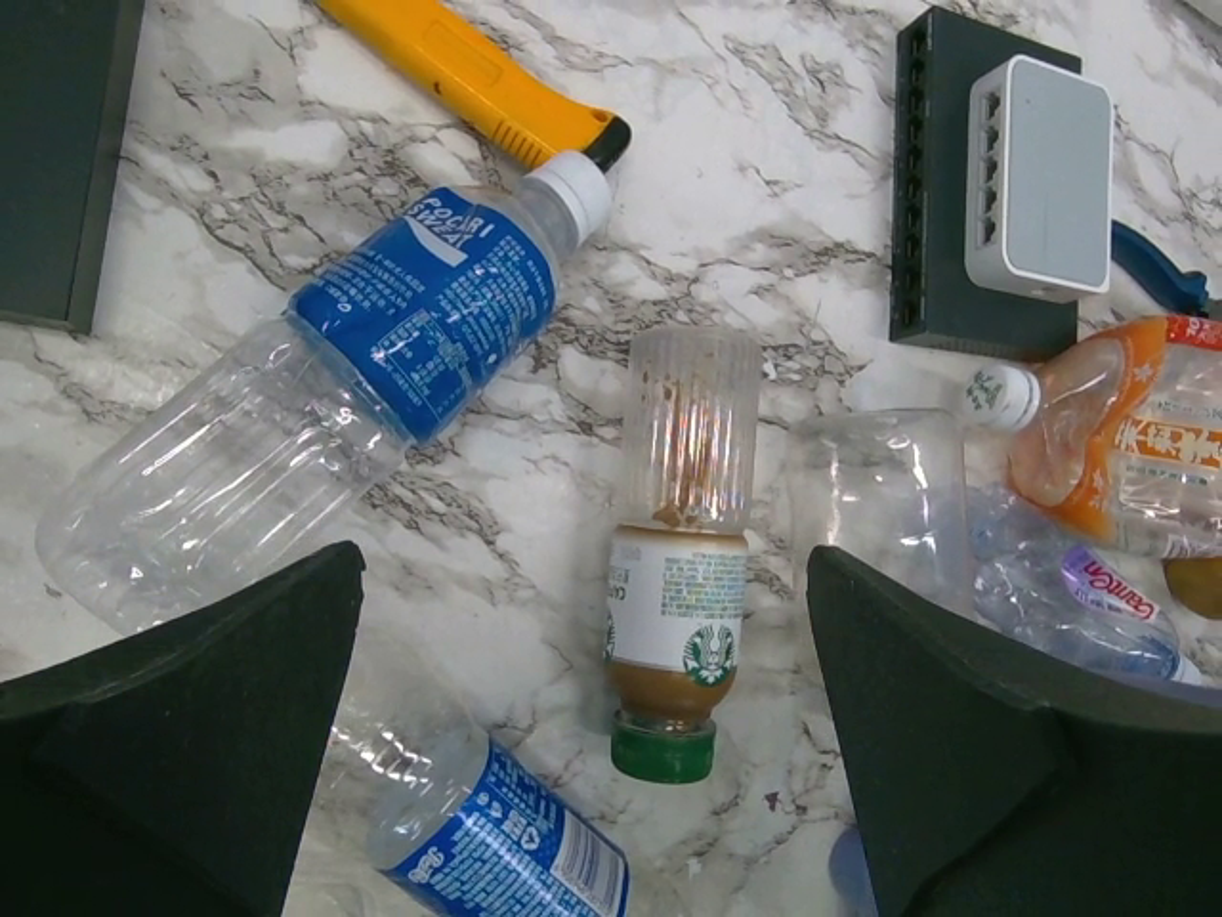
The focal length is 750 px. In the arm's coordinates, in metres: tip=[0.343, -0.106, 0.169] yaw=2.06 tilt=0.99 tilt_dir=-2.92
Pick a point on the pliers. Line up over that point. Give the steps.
Pliers: pixel (1173, 287)
Going straight down, the gripper lands at: (453, 538)
Gap right in the image ≈ 0.399 m
Gap up in the image ≈ 0.138 m
Image right, in the arm's axes = (cos(yaw), sin(yaw)) = (cos(2.06), sin(2.06)) = (-0.470, 0.883)
Image up, in the arm's axes = (-sin(yaw), cos(yaw)) = (-0.883, -0.470)
Move = gap right · image right + gap up · image up = 0.399 · (-0.470, 0.883) + 0.138 · (-0.883, -0.470) = (-0.309, 0.287) m
Goal = tip + move = (0.343, -0.106) + (-0.309, 0.287) = (0.034, 0.181) m
Distance to move = √((-0.309)² + 0.287²) = 0.422 m
Lined up already (within 0.02 m)? 0.422 ≥ 0.02, so no
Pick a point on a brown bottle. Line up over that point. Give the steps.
Brown bottle: pixel (676, 583)
Going straight down, the gripper lands at: (453, 538)
Gap right in the image ≈ 0.072 m
Gap up in the image ≈ -0.016 m
Image right, in the arm's axes = (cos(yaw), sin(yaw)) = (cos(2.06), sin(2.06)) = (-0.470, 0.883)
Image up, in the arm's axes = (-sin(yaw), cos(yaw)) = (-0.883, -0.470)
Move = gap right · image right + gap up · image up = 0.072 · (-0.470, 0.883) + (-0.016) · (-0.883, -0.470) = (-0.020, 0.071) m
Goal = tip + move = (0.343, -0.106) + (-0.020, 0.071) = (0.323, -0.035) m
Distance to move = √((-0.020)² + 0.071²) = 0.074 m
Lined up already (within 0.02 m)? 0.074 ≥ 0.02, so no
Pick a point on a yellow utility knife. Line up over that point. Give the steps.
Yellow utility knife: pixel (422, 39)
Going straight down, the gripper lands at: (453, 538)
Gap right in the image ≈ -0.018 m
Gap up in the image ≈ 0.185 m
Image right, in the arm's axes = (cos(yaw), sin(yaw)) = (cos(2.06), sin(2.06)) = (-0.470, 0.883)
Image up, in the arm's axes = (-sin(yaw), cos(yaw)) = (-0.883, -0.470)
Move = gap right · image right + gap up · image up = -0.018 · (-0.470, 0.883) + 0.185 · (-0.883, -0.470) = (-0.155, -0.103) m
Goal = tip + move = (0.343, -0.106) + (-0.155, -0.103) = (0.188, -0.209) m
Distance to move = √((-0.155)² + (-0.103)²) = 0.186 m
Lined up already (within 0.02 m)? 0.186 ≥ 0.02, so no
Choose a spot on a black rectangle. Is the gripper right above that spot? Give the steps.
Black rectangle: pixel (948, 48)
Going straight down, the gripper lands at: (453, 538)
Gap right in the image ≈ 0.226 m
Gap up in the image ≈ 0.232 m
Image right, in the arm's axes = (cos(yaw), sin(yaw)) = (cos(2.06), sin(2.06)) = (-0.470, 0.883)
Image up, in the arm's axes = (-sin(yaw), cos(yaw)) = (-0.883, -0.470)
Move = gap right · image right + gap up · image up = 0.226 · (-0.470, 0.883) + 0.232 · (-0.883, -0.470) = (-0.311, 0.091) m
Goal = tip + move = (0.343, -0.106) + (-0.311, 0.091) = (0.032, -0.015) m
Distance to move = √((-0.311)² + 0.091²) = 0.324 m
Lined up (within 0.02 m)? 0.324 ≥ 0.02, so no
